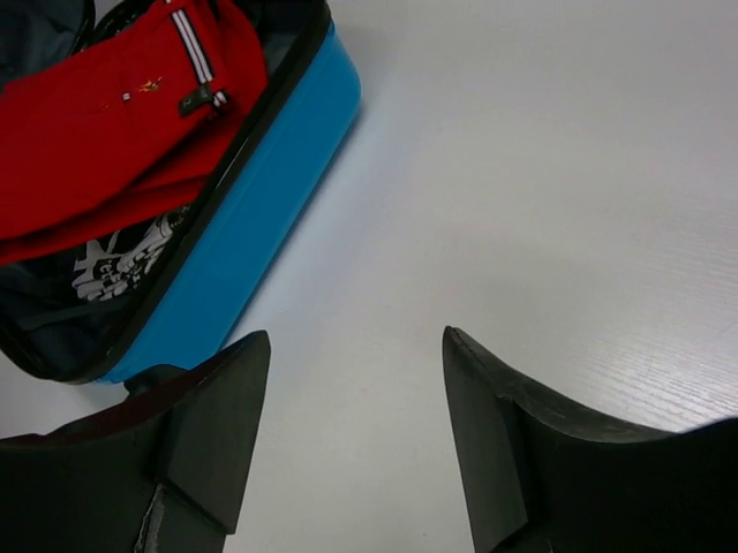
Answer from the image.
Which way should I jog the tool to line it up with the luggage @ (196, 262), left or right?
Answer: left
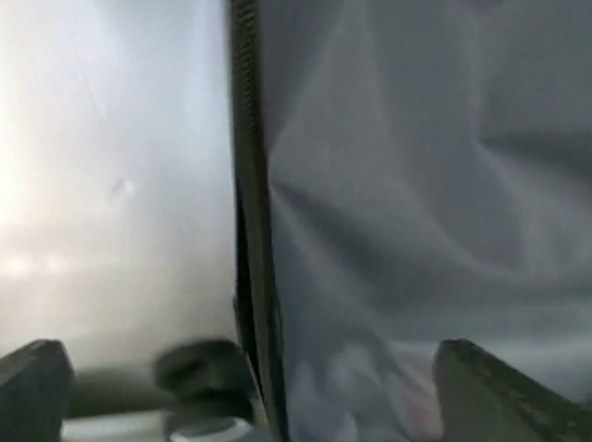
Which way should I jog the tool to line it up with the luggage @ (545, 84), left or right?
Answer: right
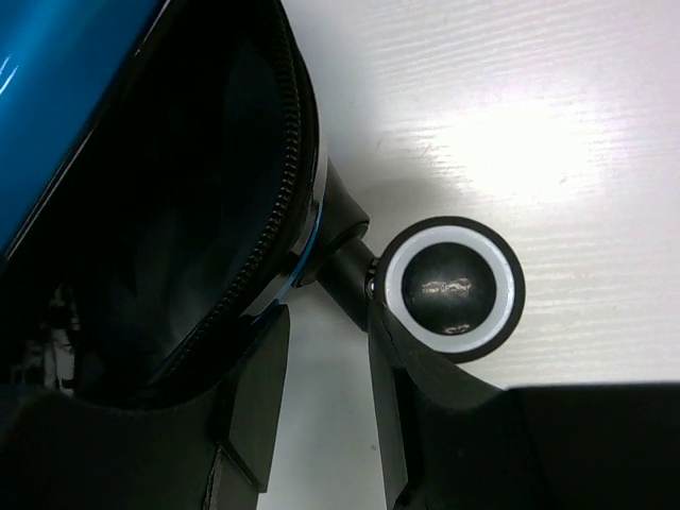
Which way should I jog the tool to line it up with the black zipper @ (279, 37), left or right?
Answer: left
